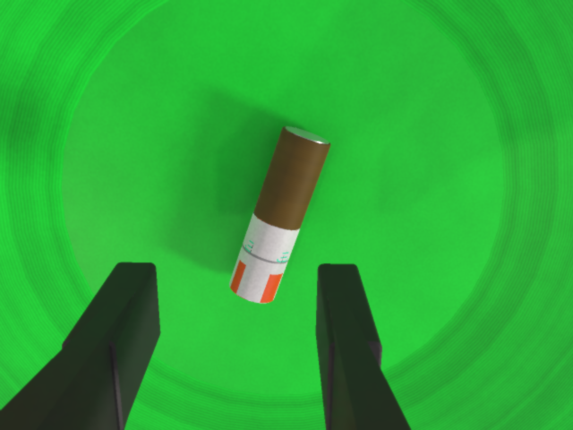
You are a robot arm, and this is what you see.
**Question:** How far does the battery at pixel [278, 214] lie from the point of view of this shot in meters? Number only.
**Answer:** 0.157

**Question:** How far off is the point at [437, 270] from whoever took this picture in meters? Number only.
**Answer:** 0.180

**Question:** How long would a straight line from the point at [340, 176] to the battery at pixel [278, 214] be in meters? Number only.
**Answer:** 0.025

**Question:** How far is the point at [214, 133] from me, looking through this camera in meters? Number only.
**Answer:** 0.164

**Question:** How far away from the viewer does the plate at pixel [390, 198] sit in meters? Number only.
**Answer:** 0.172

**Question:** The point at [345, 211] is how far from the camera in meters? Number only.
**Answer:** 0.173

